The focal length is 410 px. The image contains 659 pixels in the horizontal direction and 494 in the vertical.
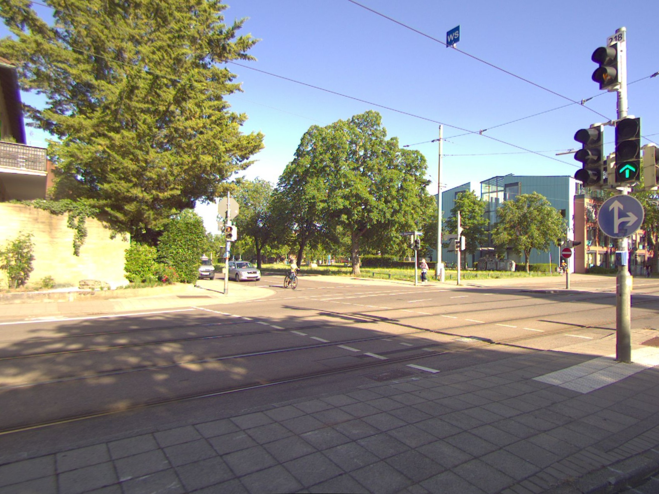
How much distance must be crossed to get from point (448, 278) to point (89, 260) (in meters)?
24.4

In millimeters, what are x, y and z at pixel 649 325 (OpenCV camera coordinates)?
(7203, 1695, 9306)

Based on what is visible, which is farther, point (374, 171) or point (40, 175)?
point (374, 171)

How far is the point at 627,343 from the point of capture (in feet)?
23.0

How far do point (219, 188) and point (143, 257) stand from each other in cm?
446

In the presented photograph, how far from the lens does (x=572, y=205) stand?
58.6 m

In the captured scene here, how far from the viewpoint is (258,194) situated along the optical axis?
1931 inches

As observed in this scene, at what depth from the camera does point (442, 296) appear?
15903 millimetres

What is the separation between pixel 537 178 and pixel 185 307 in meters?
62.2

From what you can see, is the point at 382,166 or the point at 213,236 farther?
the point at 213,236

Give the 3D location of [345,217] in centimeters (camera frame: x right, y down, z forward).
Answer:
(126, -231, 3285)

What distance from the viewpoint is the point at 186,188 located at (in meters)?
17.5

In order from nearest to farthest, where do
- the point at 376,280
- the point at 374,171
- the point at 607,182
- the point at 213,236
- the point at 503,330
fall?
the point at 503,330 → the point at 376,280 → the point at 374,171 → the point at 607,182 → the point at 213,236

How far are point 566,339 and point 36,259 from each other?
16975 millimetres

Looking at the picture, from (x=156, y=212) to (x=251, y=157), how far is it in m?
5.14

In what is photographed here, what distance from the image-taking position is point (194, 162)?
15486 millimetres

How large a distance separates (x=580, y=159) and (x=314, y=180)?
2691 cm

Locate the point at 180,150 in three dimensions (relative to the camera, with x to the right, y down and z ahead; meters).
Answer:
(-5.77, -3.60, 15.59)

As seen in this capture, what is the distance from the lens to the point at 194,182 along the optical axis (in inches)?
664

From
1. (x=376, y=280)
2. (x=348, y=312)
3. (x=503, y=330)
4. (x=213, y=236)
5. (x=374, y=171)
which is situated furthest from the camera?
(x=213, y=236)

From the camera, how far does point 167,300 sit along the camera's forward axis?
13625 millimetres

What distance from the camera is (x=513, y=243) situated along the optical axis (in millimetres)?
45721

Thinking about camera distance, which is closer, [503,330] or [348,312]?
[503,330]
